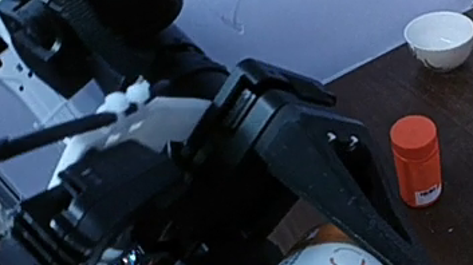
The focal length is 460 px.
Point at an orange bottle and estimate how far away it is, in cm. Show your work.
Pixel: (416, 161)
Endpoints: (394, 165), (439, 157)
Size in the image = √((439 − 394)² + (165 − 157)²) = 46 px
True size ≈ 5.2 cm
Depth = focal length × true size ÷ size in the image = 460 × 5.2 ÷ 46 = 52.0 cm
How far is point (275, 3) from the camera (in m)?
0.737
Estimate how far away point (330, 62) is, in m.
0.835
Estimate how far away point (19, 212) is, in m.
0.104
